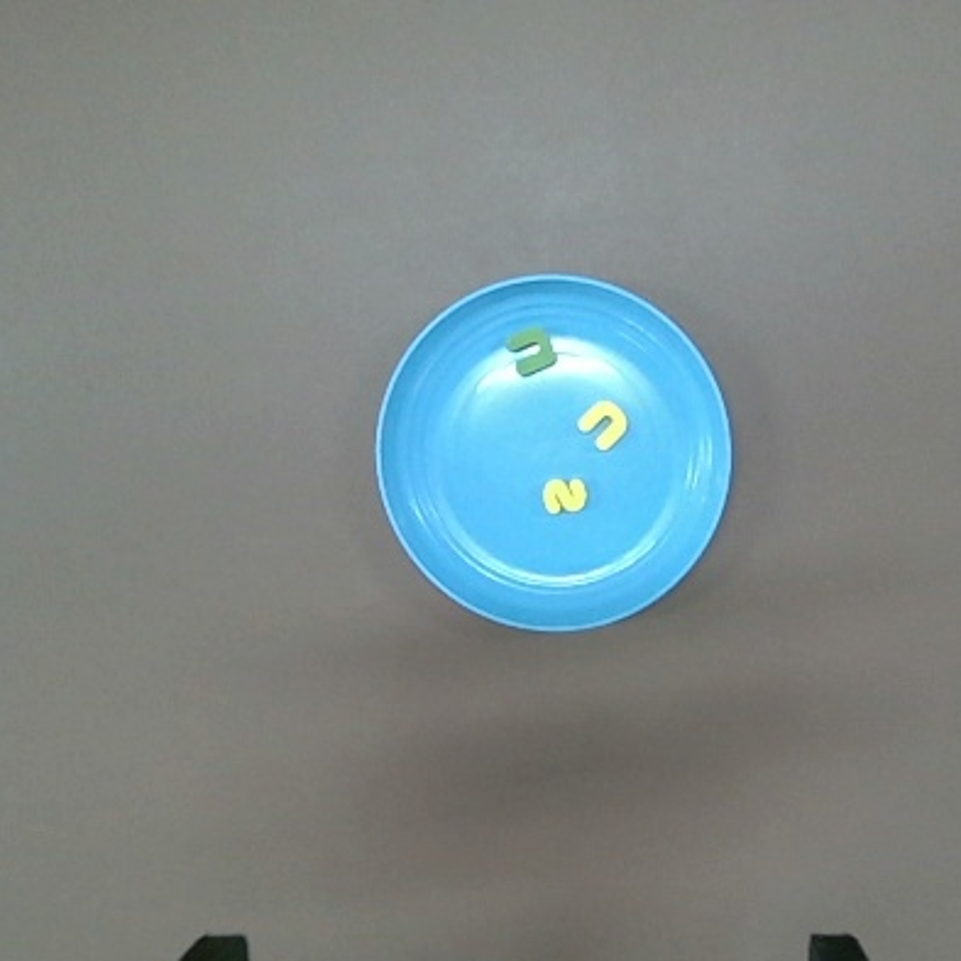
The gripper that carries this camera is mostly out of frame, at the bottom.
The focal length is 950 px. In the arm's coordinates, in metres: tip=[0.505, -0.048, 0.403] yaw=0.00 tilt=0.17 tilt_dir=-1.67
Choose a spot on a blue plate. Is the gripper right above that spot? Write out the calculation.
Blue plate: pixel (553, 519)
Going straight down, the gripper lands at: (583, 532)
Gap right in the image ~ -0.017 m
Gap up in the image ~ 0.007 m
Image right, in the arm's axes = (cos(yaw), sin(yaw)) = (cos(0.00), sin(0.00)) = (1.000, 0.000)
Image up, in the arm's axes = (-sin(yaw), cos(yaw)) = (0.000, 1.000)
Move = gap right * image right + gap up * image up = -0.017 * (1.000, 0.000) + 0.007 * (0.000, 1.000) = (-0.017, 0.007) m
Target = tip + move = (0.505, -0.048) + (-0.017, 0.007) = (0.488, -0.041) m
Distance to move = sqrt((-0.017)**2 + 0.007**2) = 0.018 m
Lined up (within 0.02 m)? 0.018 < 0.02, so yes
